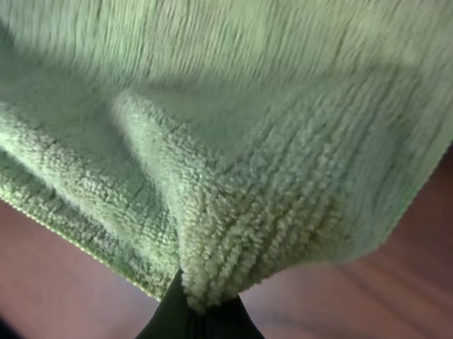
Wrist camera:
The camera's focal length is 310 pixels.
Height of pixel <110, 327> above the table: 0.0 inches
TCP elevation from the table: 2.8 inches
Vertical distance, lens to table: 5.9 inches
